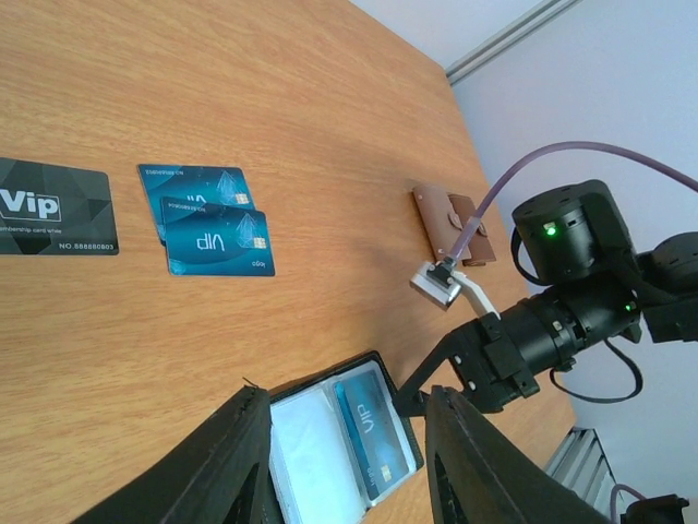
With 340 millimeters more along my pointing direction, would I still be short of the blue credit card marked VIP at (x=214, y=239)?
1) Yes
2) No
2
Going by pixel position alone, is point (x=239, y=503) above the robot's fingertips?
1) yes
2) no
2
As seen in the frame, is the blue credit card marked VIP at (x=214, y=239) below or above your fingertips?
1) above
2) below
1
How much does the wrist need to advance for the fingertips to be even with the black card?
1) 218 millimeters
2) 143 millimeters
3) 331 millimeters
2
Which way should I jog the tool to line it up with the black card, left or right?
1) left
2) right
1
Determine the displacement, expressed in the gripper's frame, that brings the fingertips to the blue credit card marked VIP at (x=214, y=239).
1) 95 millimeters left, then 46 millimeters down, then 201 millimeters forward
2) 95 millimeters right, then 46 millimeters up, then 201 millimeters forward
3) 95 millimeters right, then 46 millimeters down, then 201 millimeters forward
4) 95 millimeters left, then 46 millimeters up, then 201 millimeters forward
1
